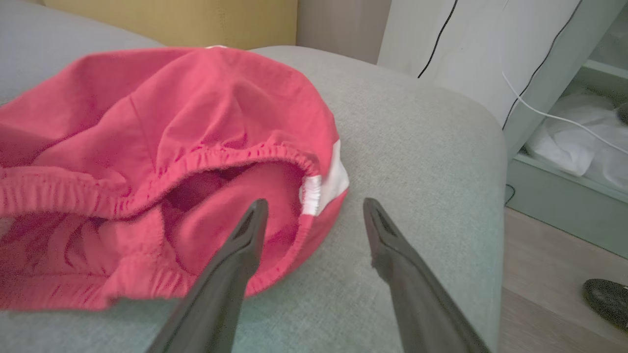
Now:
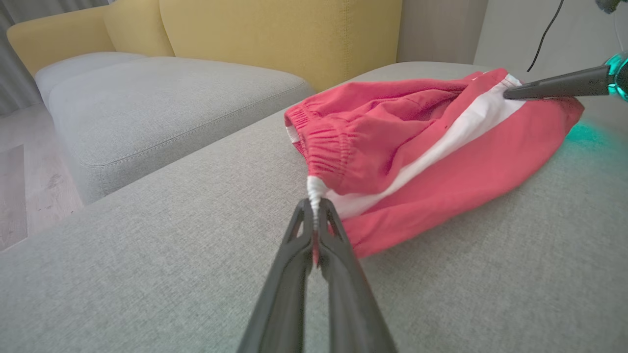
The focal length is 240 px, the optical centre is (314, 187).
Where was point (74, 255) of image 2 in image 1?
out of view
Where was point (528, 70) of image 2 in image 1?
[418, 77]
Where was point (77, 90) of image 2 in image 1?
out of view
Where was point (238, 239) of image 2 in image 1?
out of view
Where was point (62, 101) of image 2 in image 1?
out of view
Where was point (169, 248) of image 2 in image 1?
out of view
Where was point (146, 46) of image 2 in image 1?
out of view
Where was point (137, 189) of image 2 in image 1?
out of view
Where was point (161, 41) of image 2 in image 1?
out of view
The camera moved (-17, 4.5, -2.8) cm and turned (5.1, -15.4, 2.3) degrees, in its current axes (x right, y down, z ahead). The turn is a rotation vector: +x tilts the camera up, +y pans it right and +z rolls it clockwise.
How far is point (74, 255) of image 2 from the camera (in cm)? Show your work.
In image 1: out of view, so can't triangulate
Depth by eye ≈ 16.8 cm
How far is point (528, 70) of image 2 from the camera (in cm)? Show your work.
In image 1: (418, 77)
Lens distortion: too large to triangulate
Depth by eye ≈ 79.8 cm
